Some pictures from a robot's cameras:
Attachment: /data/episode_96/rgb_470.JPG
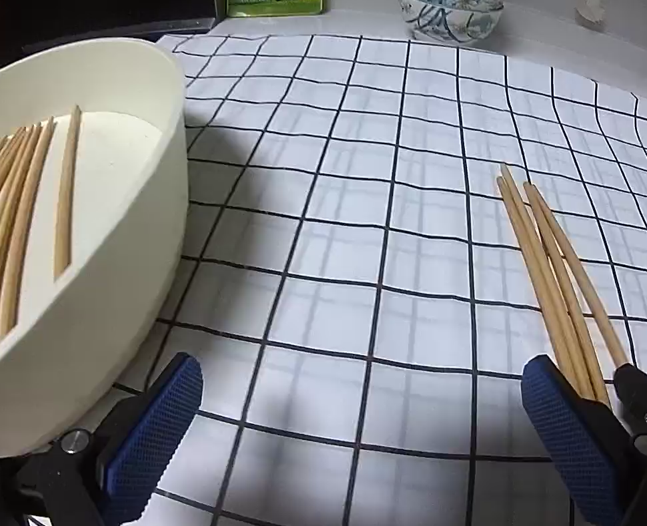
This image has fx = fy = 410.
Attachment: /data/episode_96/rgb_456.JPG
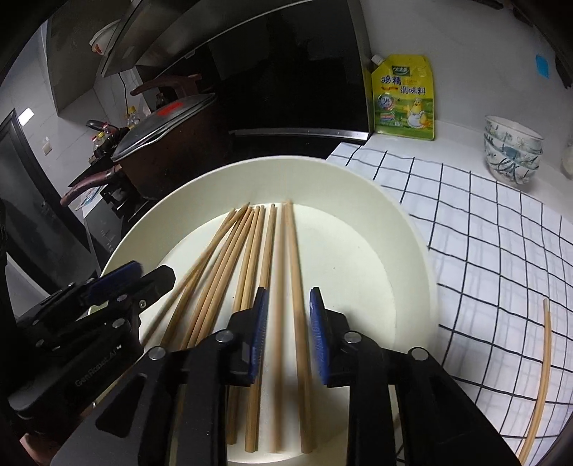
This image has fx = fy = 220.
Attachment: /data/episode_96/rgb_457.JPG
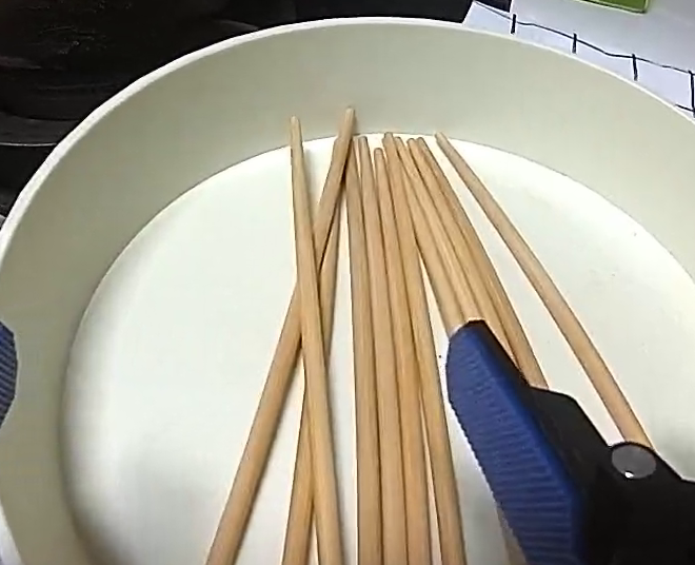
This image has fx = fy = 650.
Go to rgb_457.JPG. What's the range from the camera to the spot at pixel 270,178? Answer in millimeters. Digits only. 274
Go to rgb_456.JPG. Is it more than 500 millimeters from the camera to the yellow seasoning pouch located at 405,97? No.
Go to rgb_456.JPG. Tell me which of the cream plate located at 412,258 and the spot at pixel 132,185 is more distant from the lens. spot at pixel 132,185
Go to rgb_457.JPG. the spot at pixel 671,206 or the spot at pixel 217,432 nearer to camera spot at pixel 217,432
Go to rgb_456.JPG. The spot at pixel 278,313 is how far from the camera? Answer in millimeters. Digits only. 168
